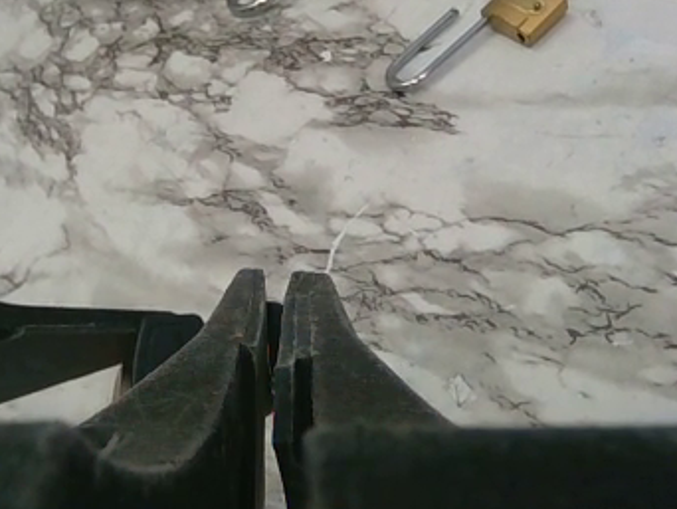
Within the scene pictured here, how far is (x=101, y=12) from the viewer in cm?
48.3

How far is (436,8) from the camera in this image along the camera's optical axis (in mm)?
381

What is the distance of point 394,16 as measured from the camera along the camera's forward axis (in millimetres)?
388

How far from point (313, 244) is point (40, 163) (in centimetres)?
18.3

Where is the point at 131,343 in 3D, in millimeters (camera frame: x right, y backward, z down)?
(-55, -206, 23)

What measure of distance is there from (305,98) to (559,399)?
0.627 feet

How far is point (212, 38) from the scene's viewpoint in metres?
0.428

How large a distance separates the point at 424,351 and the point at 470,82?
13.1 centimetres

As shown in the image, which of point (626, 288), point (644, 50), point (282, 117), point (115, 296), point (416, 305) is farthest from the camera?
point (282, 117)

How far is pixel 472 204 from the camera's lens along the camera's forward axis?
12.31 inches

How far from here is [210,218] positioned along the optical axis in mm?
355

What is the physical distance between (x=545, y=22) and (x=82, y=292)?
0.795 ft

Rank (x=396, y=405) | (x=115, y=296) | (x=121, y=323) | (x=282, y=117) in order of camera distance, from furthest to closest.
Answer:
(x=282, y=117) → (x=115, y=296) → (x=121, y=323) → (x=396, y=405)

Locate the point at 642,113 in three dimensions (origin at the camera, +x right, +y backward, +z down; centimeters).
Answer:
(12.1, -30.9, -5.6)

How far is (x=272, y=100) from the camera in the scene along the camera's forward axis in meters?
0.384

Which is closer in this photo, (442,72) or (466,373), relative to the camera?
(466,373)

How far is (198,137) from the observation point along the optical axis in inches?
15.24

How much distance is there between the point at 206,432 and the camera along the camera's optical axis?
0.249ft

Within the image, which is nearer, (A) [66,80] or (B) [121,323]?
(B) [121,323]

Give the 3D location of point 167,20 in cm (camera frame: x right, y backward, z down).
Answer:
(-10.2, -45.3, -13.9)

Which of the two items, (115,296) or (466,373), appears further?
(115,296)

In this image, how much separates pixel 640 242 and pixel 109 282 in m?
0.225

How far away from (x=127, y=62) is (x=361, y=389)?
1.298 feet
